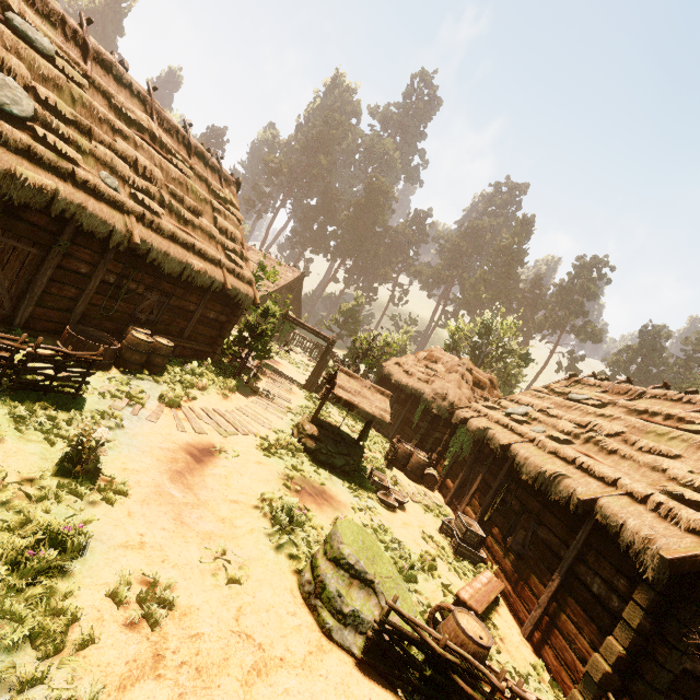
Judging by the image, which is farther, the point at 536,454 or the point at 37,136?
the point at 536,454

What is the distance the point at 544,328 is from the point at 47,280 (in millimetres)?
62648

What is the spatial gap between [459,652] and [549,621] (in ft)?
14.4

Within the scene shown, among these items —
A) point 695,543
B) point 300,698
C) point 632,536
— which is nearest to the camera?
point 300,698

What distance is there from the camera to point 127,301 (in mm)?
11008

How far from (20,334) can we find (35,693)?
848 centimetres

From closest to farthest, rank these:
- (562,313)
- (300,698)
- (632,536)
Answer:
1. (300,698)
2. (632,536)
3. (562,313)

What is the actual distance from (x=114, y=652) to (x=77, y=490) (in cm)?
255

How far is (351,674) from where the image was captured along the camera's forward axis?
4.71 metres

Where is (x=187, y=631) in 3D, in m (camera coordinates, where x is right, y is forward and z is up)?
(-1.93, 4.16, -3.35)

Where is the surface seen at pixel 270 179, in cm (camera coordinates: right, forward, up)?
(-1406, 6206, 3016)

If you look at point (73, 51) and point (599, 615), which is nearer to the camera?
point (599, 615)

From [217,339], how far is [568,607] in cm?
1434

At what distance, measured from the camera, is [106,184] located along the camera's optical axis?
930 centimetres

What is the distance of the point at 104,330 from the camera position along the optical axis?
10852mm

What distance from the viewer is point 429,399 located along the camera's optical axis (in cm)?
1845

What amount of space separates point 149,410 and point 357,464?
6.43 m

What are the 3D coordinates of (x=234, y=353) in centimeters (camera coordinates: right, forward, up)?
(-453, 1373, -15)

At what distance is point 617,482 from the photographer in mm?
7922

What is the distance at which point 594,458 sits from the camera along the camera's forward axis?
9320 millimetres

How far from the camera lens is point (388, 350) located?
2302 cm

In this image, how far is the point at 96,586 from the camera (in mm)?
4094

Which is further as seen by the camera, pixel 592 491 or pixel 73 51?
pixel 73 51
